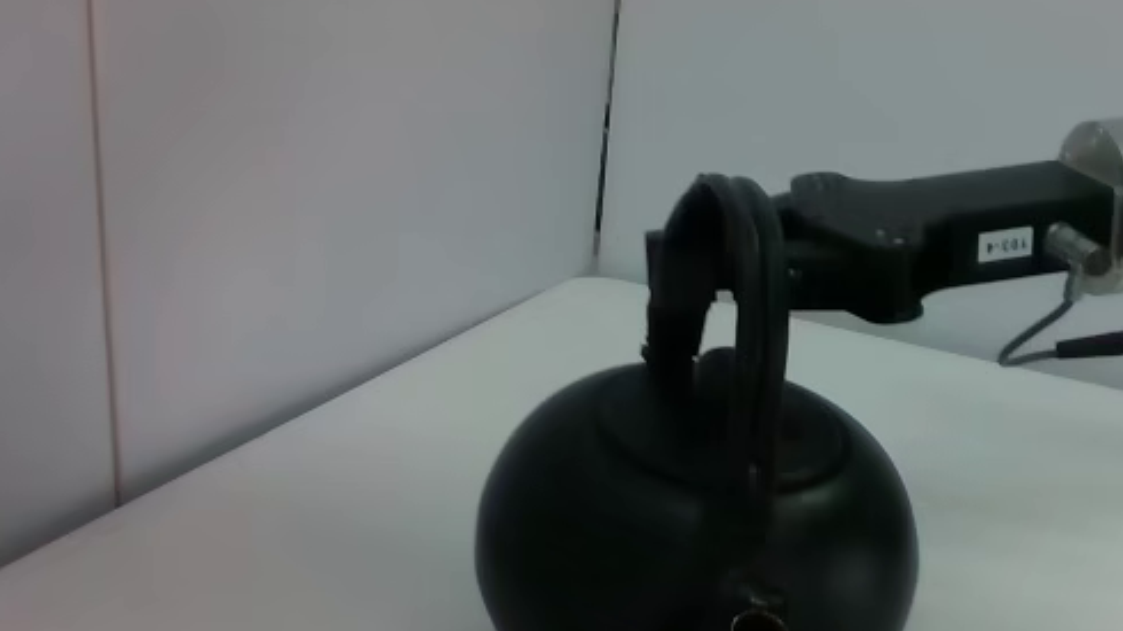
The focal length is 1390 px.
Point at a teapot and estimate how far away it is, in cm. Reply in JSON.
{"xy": [695, 554], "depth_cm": 37.3}
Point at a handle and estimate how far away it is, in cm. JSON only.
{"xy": [716, 219], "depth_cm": 38.5}
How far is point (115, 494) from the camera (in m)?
0.554
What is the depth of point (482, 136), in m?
0.730
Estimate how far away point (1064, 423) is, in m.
0.737
